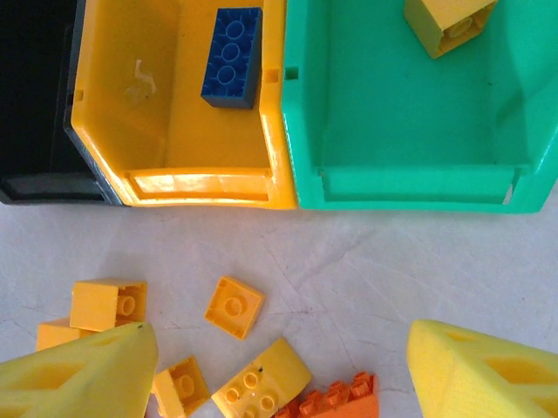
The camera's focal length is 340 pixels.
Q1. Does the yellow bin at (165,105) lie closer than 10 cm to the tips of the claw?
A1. no

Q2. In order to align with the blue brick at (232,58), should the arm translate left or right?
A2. left

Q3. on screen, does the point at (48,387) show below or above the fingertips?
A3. The point at (48,387) appears below the fingertips in the image.

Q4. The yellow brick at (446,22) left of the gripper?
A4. no

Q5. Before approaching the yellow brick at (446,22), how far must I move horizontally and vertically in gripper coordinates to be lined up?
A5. Shift 9.1 cm to the right and 8.3 cm up.

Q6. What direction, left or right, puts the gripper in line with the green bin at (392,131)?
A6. Should be right.

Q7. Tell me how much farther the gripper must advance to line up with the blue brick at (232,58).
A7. Still 18.8 cm.

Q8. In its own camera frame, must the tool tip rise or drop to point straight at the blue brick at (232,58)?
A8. Up, toward the blue brick at (232,58).

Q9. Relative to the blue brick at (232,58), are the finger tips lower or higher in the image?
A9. In the image, the finger tips appear lower than the blue brick at (232,58).

